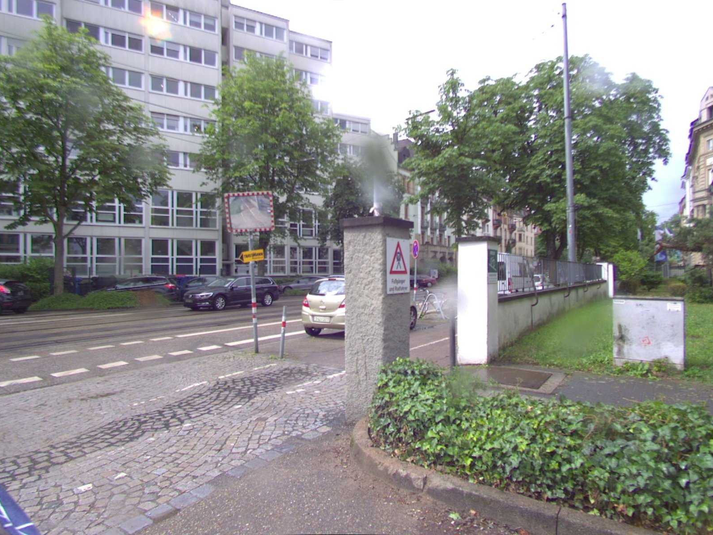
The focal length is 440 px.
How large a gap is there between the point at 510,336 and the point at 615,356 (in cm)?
154

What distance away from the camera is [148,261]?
3317 centimetres

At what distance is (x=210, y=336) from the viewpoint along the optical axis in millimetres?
11386

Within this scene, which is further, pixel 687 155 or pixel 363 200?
pixel 687 155

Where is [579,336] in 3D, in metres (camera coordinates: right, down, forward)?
(4.24, 1.28, 8.64)

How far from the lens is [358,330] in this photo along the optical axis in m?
10.3

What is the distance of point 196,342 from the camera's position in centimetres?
1046

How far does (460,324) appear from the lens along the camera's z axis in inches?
267

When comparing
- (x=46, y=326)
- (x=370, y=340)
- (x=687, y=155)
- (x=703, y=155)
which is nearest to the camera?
(x=370, y=340)

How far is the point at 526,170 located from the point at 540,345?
890 inches

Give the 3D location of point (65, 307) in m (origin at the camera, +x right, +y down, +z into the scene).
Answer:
(-13.17, 1.75, 19.65)

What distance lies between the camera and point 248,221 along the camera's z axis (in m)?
33.3

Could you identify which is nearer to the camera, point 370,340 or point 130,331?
point 370,340

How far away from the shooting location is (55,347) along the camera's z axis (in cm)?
949

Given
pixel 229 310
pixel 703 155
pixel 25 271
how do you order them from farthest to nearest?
1. pixel 703 155
2. pixel 25 271
3. pixel 229 310

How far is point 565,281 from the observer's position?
1307cm

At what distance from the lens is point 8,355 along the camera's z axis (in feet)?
28.2

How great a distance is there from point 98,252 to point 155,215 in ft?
15.6

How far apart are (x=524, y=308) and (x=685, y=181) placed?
272ft

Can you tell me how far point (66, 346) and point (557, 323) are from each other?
11382 millimetres

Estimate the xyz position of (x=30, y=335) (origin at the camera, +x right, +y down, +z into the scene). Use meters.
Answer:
(-8.61, 1.74, 11.46)

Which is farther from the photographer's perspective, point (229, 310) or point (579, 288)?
point (229, 310)

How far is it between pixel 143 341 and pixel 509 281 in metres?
15.3
